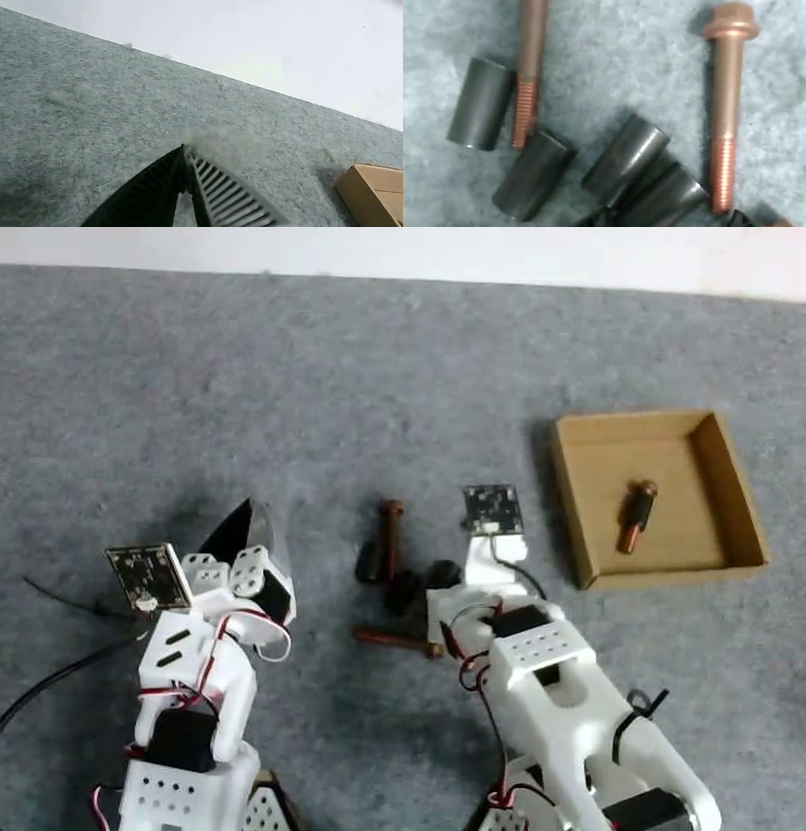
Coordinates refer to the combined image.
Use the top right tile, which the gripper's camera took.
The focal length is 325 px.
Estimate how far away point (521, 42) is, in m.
0.12
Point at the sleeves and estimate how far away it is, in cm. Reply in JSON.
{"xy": [533, 173], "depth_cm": 11.7}
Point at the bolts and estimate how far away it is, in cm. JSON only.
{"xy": [728, 92], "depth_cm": 11.5}
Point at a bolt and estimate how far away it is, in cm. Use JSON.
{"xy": [530, 56], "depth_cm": 12.5}
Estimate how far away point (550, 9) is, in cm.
13.1
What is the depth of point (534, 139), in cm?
11.8
